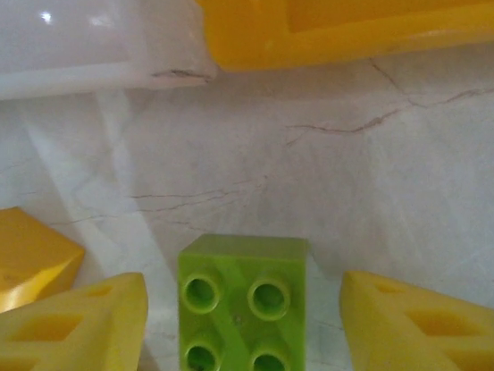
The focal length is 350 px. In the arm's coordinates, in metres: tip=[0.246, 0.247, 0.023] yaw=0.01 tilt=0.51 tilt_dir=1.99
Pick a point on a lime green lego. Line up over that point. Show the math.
Lime green lego: at (241, 287)
Going straight down, the gripper lands at: (242, 290)
Error right in the picture ≈ 0.002 m
Error up in the picture ≈ 0.005 m
Picture right, in the arm's axes = (cos(yaw), sin(yaw)) = (cos(0.01), sin(0.01)) = (1.000, 0.010)
Picture up, in the arm's axes = (-sin(yaw), cos(yaw)) = (-0.010, 1.000)
Move = error right × picture right + error up × picture up = 0.002 × (1.000, 0.010) + 0.005 × (-0.010, 1.000) = (0.002, 0.005) m
New position = tip + move = (0.246, 0.247) + (0.002, 0.005) = (0.248, 0.252) m
Distance to move = √(0.002² + 0.005²) = 0.005 m
Already lined up (within 0.02 m)? 0.005 < 0.02, so yes
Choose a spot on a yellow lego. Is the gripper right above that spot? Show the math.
Yellow lego: at (9, 255)
Going straight down, the gripper lands at: (242, 290)
Error right in the picture ≈ -0.069 m
Error up in the picture ≈ 0.008 m
Picture right, in the arm's axes = (cos(yaw), sin(yaw)) = (cos(0.01), sin(0.01)) = (1.000, 0.010)
Picture up, in the arm's axes = (-sin(yaw), cos(yaw)) = (-0.010, 1.000)
Move = error right × picture right + error up × picture up = -0.069 × (1.000, 0.010) + 0.008 × (-0.010, 1.000) = (-0.069, 0.007) m
New position = tip + move = (0.246, 0.247) + (-0.069, 0.007) = (0.177, 0.254) m
Distance to move = √((-0.069)² + 0.007²) = 0.069 m
Lined up (within 0.02 m)? 0.069 ≥ 0.02, so no
